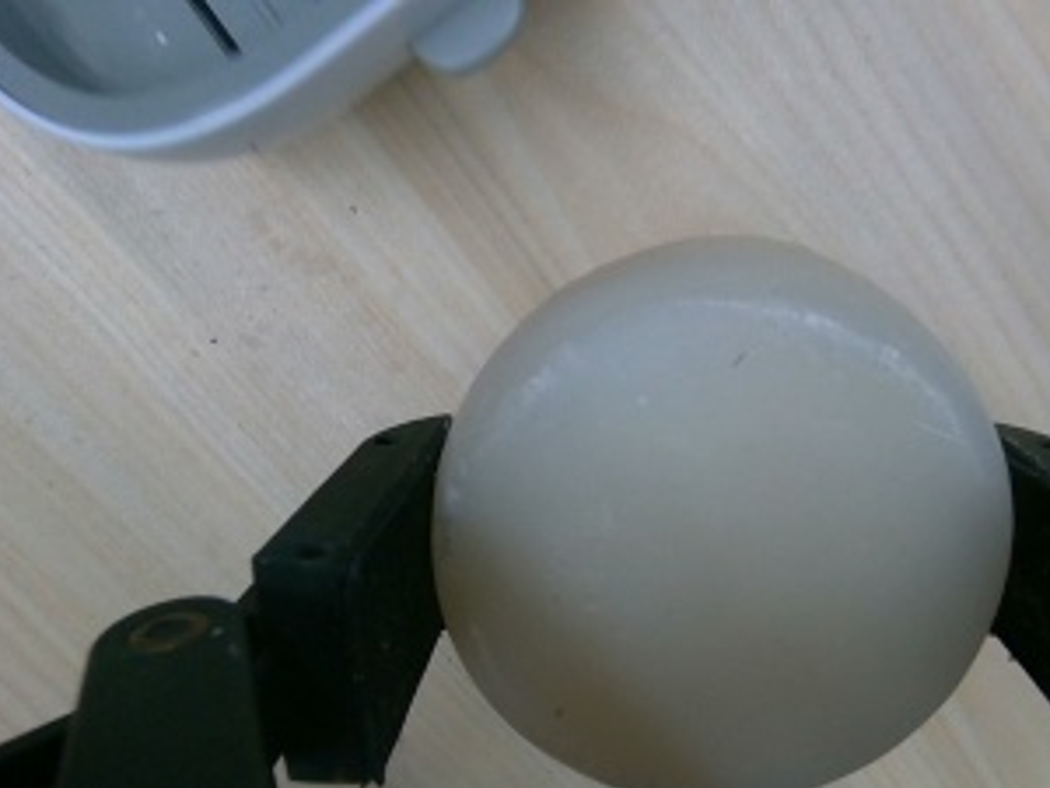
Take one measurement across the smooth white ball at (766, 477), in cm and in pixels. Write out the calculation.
Actual size ≈ 6.2 cm
Endpoints: (517, 727), (918, 326)
Size in the image = √((918 - 517)² + (727 - 326)²) = 567 px
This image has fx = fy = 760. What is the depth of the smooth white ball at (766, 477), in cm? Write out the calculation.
Distance from the camera = focal length · actual size / size in the image = 760 · 6.2 / 567 = 8.3 cm
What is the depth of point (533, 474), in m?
0.077
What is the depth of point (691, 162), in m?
0.171
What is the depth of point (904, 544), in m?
0.078
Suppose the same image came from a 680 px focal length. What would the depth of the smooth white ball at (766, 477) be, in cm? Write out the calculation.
Distance from the camera = focal length · actual size / size in the image = 680 · 6.2 / 567 = 7.4 cm
